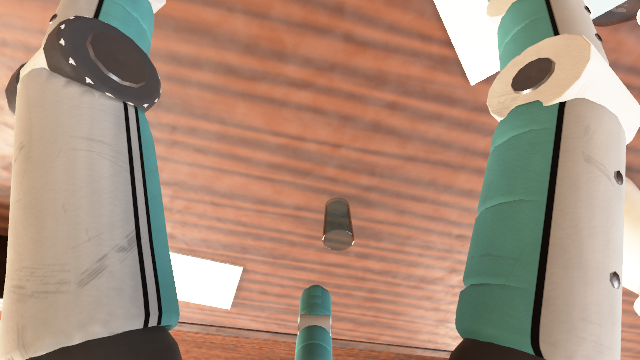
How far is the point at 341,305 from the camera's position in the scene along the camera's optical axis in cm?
100.9

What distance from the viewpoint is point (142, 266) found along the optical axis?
45 mm

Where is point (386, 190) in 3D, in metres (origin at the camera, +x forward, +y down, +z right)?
(0.721, 0.022, 0.142)

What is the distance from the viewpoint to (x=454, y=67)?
55.2 centimetres

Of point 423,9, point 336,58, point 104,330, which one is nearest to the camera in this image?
point 104,330

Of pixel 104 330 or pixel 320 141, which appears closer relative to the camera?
pixel 104 330

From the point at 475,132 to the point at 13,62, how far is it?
808mm

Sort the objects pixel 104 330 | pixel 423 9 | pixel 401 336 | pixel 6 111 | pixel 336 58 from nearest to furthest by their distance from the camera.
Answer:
pixel 104 330, pixel 423 9, pixel 336 58, pixel 6 111, pixel 401 336

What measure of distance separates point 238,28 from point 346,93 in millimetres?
201

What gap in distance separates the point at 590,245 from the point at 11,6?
2.393ft

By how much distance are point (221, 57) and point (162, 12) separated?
0.102 metres

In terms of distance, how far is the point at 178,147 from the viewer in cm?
66.0

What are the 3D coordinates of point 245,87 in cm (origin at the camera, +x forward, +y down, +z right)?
(58.0, -15.9, -12.8)

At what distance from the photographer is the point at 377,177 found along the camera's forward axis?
0.699 metres

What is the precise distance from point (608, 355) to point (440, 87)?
59.0 cm

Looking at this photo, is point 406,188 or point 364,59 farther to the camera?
point 406,188

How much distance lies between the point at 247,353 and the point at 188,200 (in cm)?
270.3

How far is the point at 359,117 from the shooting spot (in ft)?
2.009

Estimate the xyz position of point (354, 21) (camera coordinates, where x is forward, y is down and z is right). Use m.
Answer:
(0.510, -0.240, 0.052)

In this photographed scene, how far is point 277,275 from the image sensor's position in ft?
3.016

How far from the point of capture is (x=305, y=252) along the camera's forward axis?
85.6 cm

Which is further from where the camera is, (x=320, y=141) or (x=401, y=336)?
(x=401, y=336)

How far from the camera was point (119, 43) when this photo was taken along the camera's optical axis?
0.060 metres
